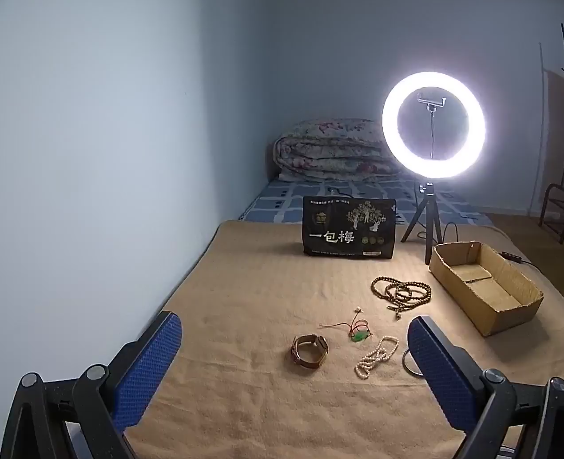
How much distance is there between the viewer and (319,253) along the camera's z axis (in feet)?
2.326

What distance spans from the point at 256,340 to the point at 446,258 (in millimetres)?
489

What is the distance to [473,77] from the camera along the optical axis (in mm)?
1402

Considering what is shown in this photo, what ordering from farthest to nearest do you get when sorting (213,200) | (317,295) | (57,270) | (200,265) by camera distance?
(213,200), (200,265), (317,295), (57,270)

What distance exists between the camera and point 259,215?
1044 millimetres

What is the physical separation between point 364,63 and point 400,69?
250 mm

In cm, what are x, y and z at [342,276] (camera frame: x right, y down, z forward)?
(13.9, 10.8, 61.2)

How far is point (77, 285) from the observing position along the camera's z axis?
0.329 m

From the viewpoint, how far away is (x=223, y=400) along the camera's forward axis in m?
0.337

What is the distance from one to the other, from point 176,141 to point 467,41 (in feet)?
6.859

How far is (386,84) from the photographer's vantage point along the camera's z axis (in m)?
1.574

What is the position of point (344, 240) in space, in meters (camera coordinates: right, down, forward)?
(0.158, 0.028, 0.682)

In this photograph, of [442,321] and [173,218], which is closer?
[442,321]

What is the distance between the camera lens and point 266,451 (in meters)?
0.260

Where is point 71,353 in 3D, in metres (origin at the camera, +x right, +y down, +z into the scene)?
(-0.326, 0.185, 0.295)

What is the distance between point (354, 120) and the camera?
4.576ft

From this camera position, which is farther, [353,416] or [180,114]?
[180,114]

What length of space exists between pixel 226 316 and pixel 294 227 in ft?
1.424

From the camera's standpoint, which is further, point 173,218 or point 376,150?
point 376,150

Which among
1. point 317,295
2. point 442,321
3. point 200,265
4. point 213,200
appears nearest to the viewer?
point 442,321

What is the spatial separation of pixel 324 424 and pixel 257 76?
53.60 inches

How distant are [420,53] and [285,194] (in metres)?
1.416

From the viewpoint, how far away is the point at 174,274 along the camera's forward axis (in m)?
0.614
